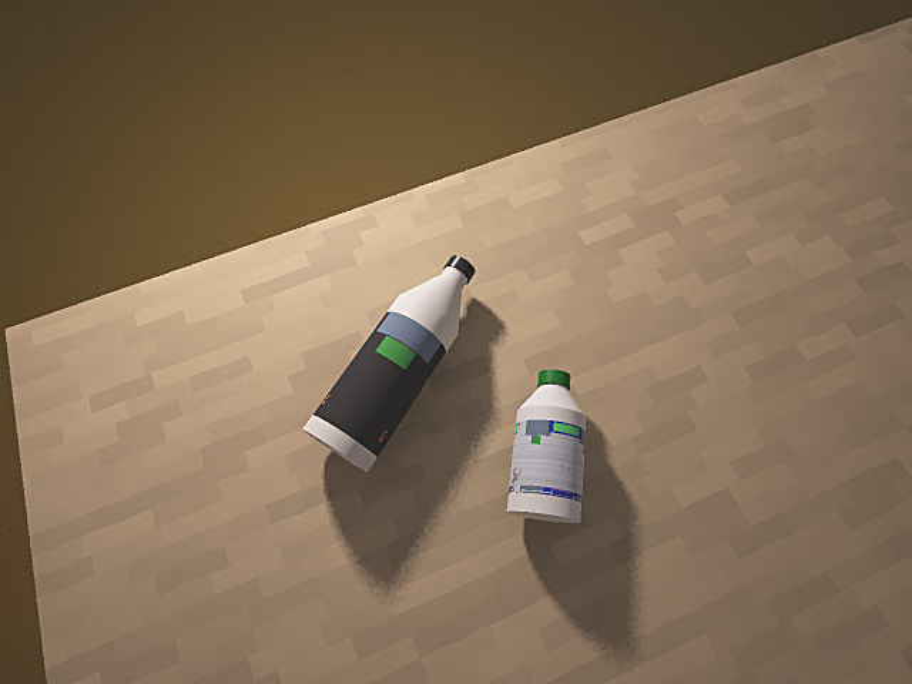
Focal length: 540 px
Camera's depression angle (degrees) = 68
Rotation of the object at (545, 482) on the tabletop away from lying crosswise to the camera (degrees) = 82
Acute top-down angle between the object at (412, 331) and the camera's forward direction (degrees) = 32
